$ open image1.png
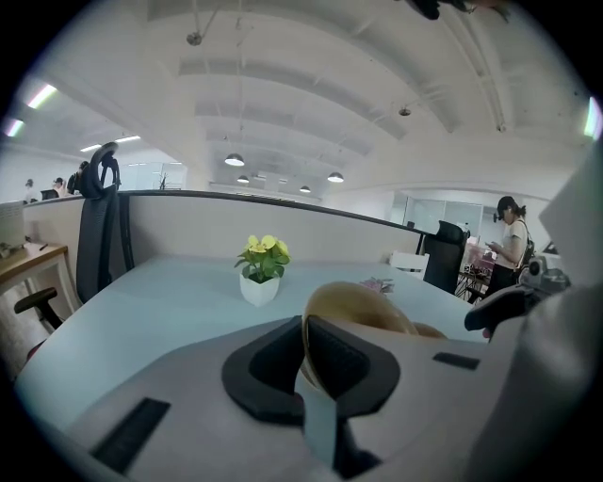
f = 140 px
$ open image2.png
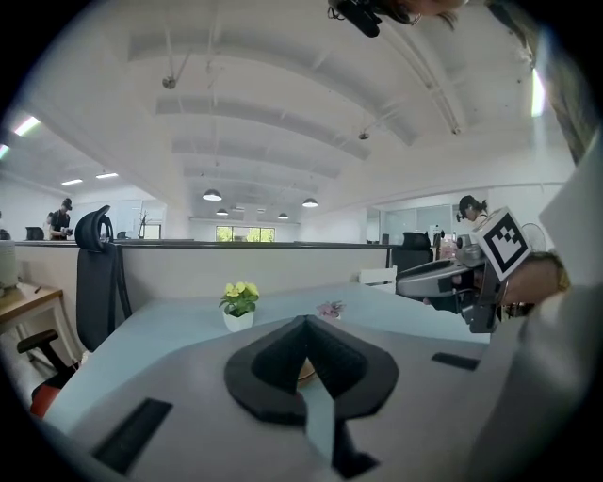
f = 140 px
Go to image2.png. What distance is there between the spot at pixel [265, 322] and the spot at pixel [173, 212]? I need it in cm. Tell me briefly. That's roughly 554.4 cm.
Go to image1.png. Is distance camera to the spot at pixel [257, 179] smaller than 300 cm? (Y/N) N
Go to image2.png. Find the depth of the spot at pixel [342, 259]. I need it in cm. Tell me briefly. Maybe 93.1 cm.
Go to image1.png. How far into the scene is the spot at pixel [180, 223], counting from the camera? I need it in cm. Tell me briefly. 43.9 cm.
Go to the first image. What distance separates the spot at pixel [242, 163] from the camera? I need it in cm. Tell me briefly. It's 335.0 cm away.
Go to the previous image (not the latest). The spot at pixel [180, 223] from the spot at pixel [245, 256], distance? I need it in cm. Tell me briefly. 40.3 cm
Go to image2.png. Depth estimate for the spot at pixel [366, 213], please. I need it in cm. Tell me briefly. The spot at pixel [366, 213] sits about 451.8 cm away.
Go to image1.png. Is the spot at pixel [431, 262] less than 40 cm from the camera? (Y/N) N
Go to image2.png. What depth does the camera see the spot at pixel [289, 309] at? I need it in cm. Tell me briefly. It's about 54.3 cm away.
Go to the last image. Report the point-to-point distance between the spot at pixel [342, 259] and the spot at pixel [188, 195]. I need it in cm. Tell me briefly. About 594.7 cm apart.
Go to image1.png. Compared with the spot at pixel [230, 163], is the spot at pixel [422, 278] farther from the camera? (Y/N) N
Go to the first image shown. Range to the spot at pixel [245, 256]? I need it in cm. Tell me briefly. Depth: 27.4 cm.
